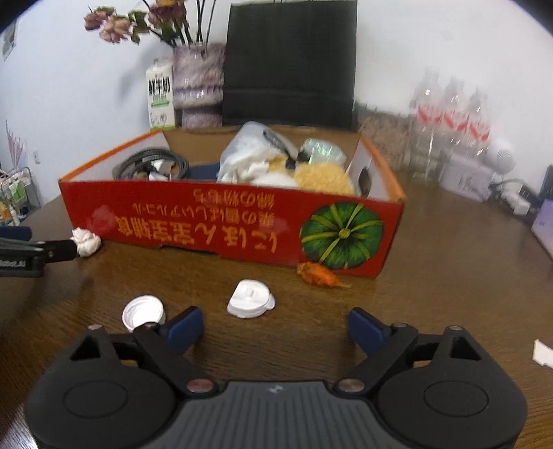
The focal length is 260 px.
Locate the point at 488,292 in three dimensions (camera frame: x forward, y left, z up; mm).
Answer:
(183, -204, -42)

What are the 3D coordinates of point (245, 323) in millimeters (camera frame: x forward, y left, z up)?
(162, 21, -48)

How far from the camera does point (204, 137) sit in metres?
0.373

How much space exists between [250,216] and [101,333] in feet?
0.417

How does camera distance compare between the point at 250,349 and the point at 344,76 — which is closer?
the point at 250,349

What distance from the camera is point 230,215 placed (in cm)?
18.2

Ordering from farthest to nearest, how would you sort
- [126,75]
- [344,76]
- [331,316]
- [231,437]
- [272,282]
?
[126,75] → [344,76] → [272,282] → [331,316] → [231,437]

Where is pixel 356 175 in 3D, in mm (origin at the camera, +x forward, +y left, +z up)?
(307, -101, 93)

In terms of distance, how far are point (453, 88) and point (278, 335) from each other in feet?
1.884

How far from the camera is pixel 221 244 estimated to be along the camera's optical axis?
0.202 meters

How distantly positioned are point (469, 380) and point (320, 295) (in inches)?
5.45

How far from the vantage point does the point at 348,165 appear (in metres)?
0.361

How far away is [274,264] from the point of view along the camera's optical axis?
0.673 ft

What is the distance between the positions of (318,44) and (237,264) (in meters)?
0.407

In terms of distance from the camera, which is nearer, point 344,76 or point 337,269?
point 337,269

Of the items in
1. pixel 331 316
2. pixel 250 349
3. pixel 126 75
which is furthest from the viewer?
pixel 126 75

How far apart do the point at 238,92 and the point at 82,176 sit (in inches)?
13.44

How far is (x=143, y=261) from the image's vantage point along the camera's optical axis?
205mm

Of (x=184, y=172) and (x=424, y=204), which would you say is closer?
(x=184, y=172)

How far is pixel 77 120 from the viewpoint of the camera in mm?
706

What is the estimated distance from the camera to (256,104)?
0.438 metres

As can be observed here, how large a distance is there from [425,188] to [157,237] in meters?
0.407

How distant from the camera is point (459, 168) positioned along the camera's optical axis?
362 millimetres
